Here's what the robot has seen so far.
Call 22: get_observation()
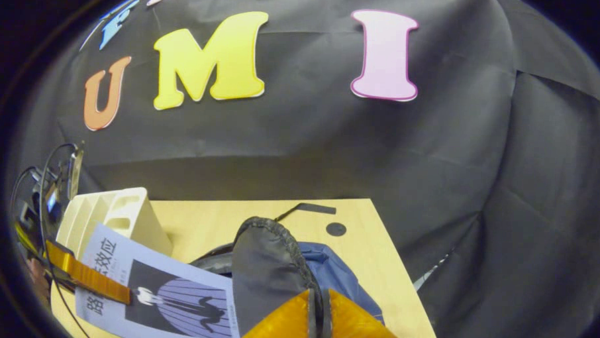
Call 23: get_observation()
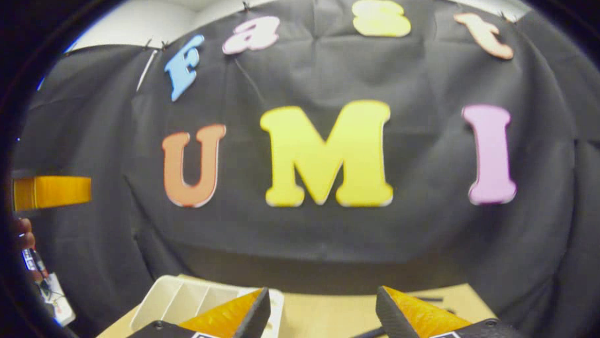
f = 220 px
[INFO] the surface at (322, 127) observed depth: 60.3 cm
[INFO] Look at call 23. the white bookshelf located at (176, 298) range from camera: 39.2 cm
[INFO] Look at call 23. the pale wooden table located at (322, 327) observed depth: 46.2 cm
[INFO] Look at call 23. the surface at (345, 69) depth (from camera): 58.8 cm
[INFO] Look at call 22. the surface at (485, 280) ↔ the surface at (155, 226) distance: 107.2 cm
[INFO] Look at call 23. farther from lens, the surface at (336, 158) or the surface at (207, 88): The surface at (207, 88)
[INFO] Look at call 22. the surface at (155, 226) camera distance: 45.3 cm
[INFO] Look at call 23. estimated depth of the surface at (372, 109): 56.3 cm
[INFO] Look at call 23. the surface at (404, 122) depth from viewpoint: 53.8 cm
